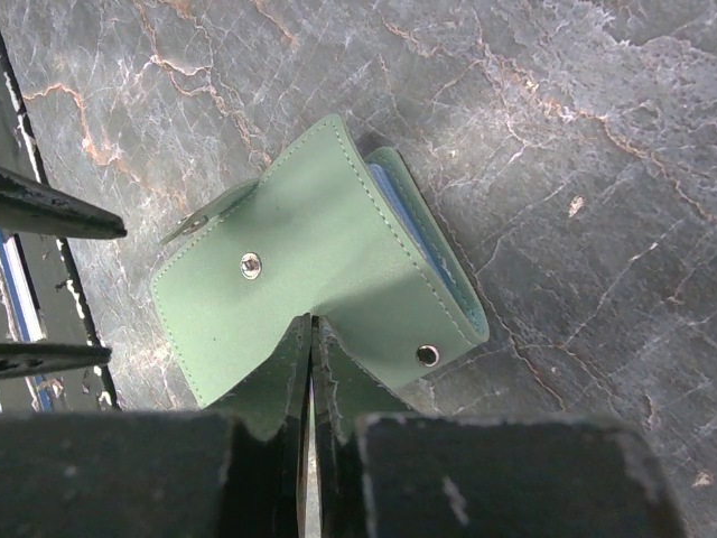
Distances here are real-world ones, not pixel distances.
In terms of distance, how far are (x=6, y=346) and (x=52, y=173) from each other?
202 millimetres

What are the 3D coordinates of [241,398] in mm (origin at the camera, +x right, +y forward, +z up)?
(-20, 82, -22)

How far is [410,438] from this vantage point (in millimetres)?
33

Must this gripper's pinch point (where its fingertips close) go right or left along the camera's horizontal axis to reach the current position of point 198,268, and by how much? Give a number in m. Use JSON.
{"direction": "left", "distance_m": 0.043}

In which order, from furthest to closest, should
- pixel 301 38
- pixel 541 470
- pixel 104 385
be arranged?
pixel 104 385 → pixel 301 38 → pixel 541 470

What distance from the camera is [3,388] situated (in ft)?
0.954

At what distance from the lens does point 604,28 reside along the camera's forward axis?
0.129 m

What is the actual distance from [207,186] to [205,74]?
0.047 m

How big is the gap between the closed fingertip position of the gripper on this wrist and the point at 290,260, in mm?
21

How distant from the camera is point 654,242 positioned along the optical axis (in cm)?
12.6

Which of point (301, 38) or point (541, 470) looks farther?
point (301, 38)

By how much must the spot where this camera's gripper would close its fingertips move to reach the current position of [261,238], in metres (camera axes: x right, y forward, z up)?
(-0.017, 0.007, 0.027)

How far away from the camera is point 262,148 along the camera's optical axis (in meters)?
0.185

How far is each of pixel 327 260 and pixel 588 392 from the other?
7.9 centimetres

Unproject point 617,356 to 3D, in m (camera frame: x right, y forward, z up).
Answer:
(0.067, 0.131, -0.023)

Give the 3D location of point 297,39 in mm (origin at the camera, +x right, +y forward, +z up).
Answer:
(-23, 175, 84)

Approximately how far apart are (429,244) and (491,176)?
2.6 centimetres

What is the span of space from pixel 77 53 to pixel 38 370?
20.9 cm

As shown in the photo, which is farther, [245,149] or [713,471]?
[245,149]

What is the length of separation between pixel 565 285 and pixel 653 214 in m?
0.027

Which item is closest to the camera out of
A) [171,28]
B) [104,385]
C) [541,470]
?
[541,470]

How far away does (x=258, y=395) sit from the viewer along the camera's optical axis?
84mm

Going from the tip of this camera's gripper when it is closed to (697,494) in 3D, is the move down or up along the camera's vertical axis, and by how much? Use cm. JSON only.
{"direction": "down", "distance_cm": 3.7}

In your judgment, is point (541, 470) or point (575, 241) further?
point (575, 241)

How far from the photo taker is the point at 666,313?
4.93 inches

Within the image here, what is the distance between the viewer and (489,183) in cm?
14.5

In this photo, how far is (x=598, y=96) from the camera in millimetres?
130
